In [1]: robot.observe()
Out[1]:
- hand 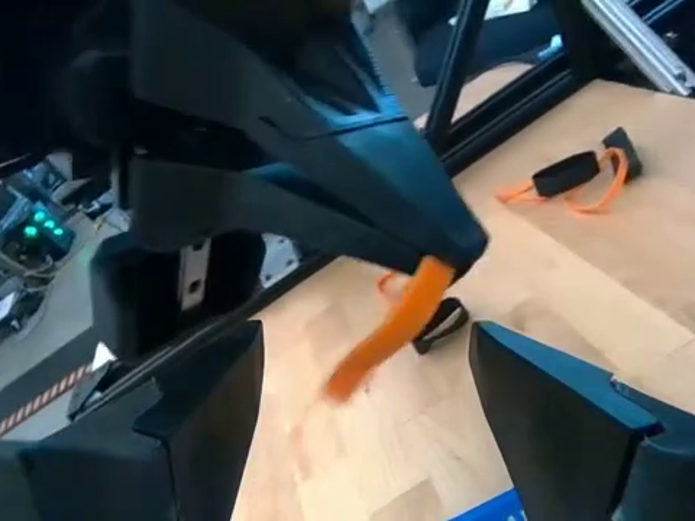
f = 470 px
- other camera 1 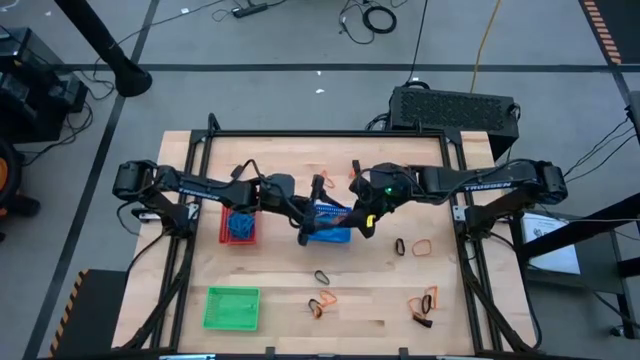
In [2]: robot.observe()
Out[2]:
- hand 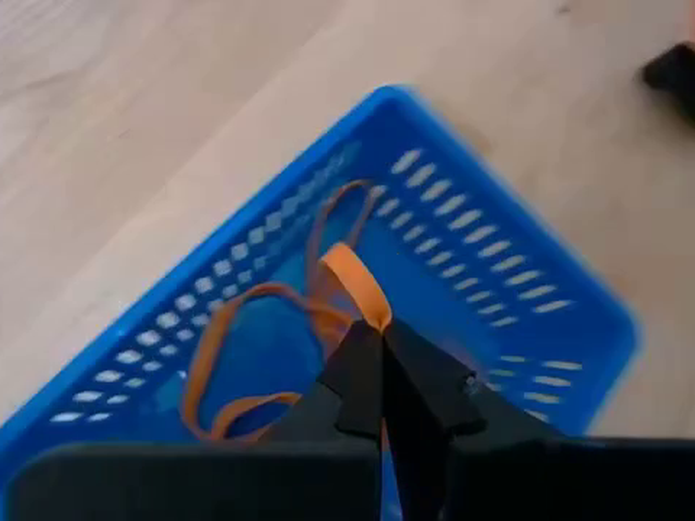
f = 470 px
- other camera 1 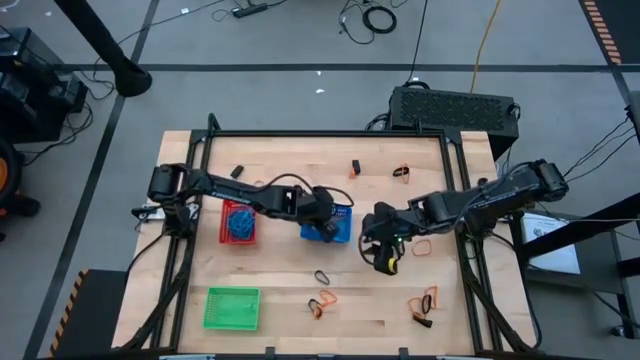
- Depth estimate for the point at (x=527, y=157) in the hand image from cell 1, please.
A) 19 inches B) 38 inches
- A)
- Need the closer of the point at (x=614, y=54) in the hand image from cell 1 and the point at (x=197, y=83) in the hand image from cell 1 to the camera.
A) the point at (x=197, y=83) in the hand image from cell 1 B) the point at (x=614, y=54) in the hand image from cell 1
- A)
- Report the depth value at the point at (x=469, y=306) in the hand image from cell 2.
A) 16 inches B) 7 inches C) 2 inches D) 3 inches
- B)
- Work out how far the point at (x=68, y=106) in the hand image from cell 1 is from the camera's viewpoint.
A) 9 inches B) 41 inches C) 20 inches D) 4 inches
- D)
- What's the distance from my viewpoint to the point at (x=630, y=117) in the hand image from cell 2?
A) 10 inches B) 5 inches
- A)
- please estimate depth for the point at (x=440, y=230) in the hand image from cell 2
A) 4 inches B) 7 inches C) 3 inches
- B)
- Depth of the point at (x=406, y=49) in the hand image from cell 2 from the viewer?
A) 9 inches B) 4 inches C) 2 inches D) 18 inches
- A)
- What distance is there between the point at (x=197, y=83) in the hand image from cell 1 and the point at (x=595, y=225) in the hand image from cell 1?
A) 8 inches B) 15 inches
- B)
